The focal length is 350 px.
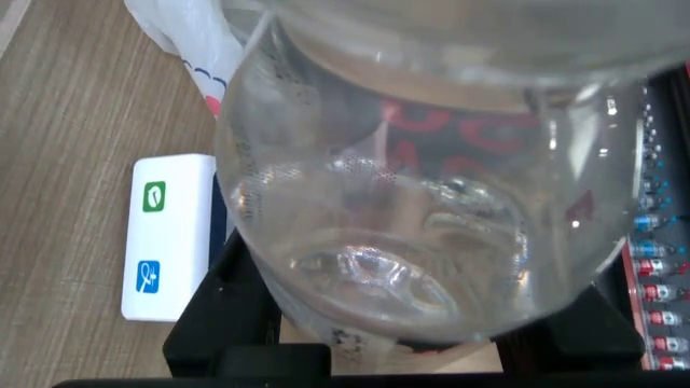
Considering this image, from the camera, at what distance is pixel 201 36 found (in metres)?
0.206

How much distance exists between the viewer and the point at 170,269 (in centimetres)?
19.3

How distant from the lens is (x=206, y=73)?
0.216 m

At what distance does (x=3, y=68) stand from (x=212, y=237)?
0.462 feet

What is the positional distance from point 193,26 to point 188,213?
0.109m

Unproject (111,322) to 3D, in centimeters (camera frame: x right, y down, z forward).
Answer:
(-14.4, 8.1, 21.5)

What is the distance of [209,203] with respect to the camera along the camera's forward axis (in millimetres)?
204

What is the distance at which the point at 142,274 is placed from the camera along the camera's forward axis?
19.7cm

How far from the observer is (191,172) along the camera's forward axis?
20.1 centimetres

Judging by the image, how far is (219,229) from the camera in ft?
0.694

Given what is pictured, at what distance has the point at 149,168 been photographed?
20.6cm

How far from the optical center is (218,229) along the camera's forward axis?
21.0 cm

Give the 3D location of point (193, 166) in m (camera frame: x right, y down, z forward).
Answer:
(-0.087, -0.015, 0.202)

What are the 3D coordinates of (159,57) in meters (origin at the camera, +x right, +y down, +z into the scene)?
(-0.132, -0.097, 0.248)
